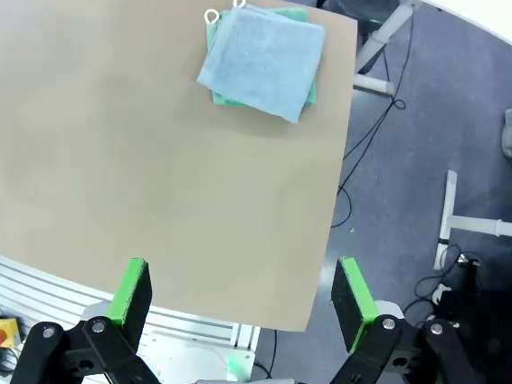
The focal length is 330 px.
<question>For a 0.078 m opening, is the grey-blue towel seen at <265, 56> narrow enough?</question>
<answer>nope</answer>
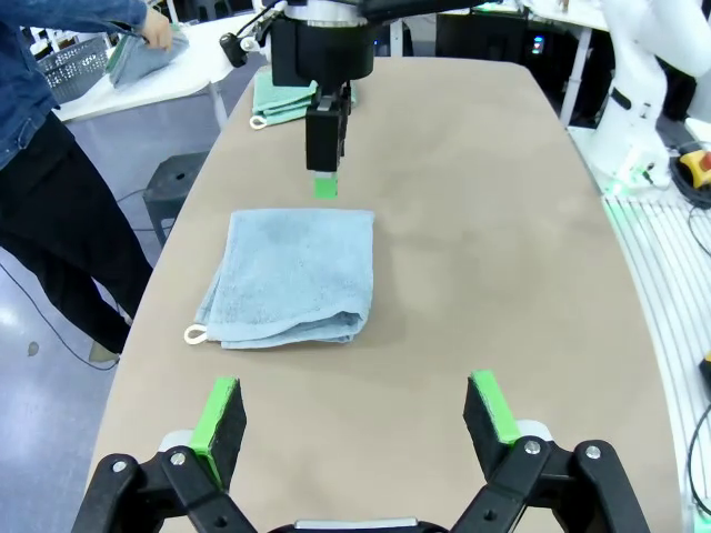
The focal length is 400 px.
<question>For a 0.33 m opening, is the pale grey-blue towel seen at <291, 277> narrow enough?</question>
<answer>yep</answer>
